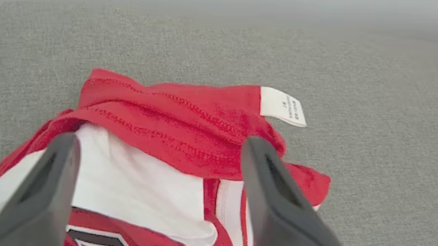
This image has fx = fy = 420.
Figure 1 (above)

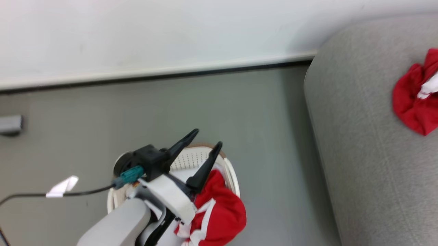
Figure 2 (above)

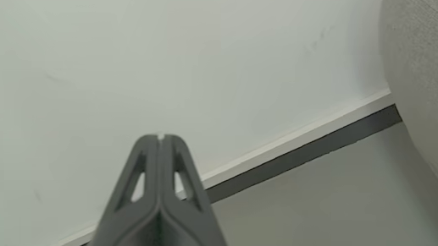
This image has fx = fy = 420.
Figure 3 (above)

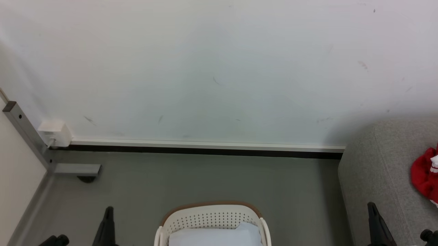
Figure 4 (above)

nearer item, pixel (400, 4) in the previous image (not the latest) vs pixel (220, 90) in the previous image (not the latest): Pixel (400, 4) in the previous image (not the latest).
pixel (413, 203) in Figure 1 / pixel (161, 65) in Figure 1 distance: 22.5 cm.
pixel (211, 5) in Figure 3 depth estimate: 57.2 cm.
